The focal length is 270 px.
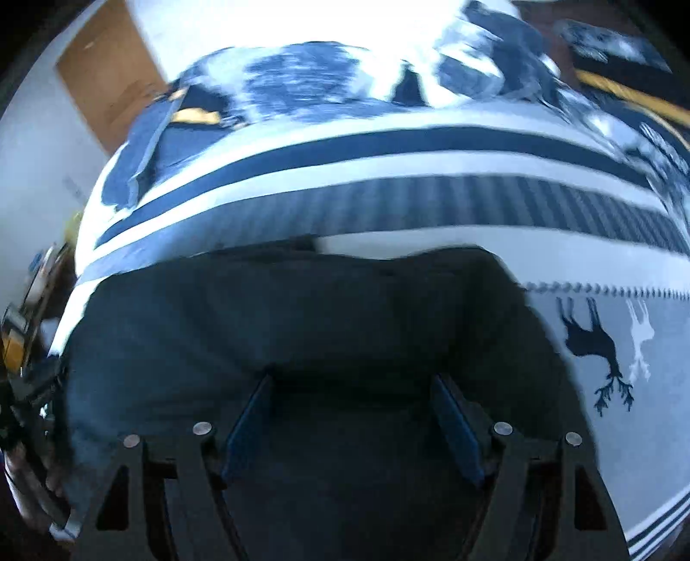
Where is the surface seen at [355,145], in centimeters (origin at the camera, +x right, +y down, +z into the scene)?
(1.1, -25.4, 37.1)

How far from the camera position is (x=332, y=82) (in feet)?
1.57

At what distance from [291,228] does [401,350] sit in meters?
0.22

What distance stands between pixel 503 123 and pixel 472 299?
17.67 inches

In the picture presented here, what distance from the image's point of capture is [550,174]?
0.837 ft

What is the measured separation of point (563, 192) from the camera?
235 mm

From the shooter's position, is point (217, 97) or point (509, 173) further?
point (217, 97)

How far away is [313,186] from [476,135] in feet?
0.91

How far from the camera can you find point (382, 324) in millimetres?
128

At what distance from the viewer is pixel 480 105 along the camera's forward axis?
1.289 ft

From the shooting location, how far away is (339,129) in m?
0.42

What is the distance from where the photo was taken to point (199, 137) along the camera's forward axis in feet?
1.98

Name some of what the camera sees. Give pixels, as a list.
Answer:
- dark garment (302, 311)
- wooden door (108, 74)

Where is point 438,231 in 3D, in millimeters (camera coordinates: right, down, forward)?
(88, -71, 243)

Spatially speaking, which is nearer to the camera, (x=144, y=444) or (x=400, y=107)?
(x=144, y=444)

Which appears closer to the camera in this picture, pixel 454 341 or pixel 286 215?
pixel 454 341

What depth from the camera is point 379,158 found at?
335 mm

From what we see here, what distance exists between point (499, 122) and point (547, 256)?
1.100 ft
